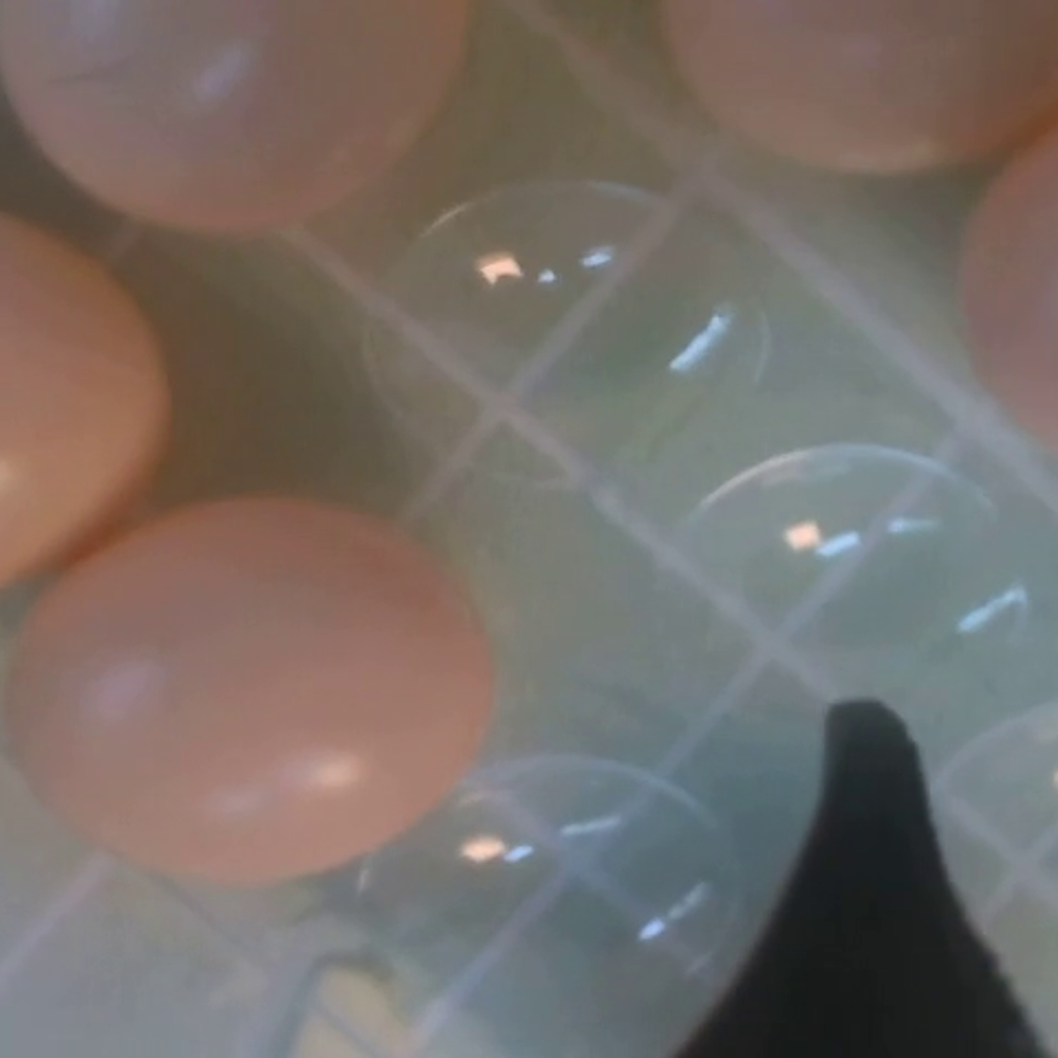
Q: Planning a pinch grasp: is the egg at (247, 693) narrower than the 0.03 metres finger gap? Return a boolean.
A: False
Q: How far does the egg at (247, 693) lie from the point of view of this shot?
A: Approximately 0.138 metres
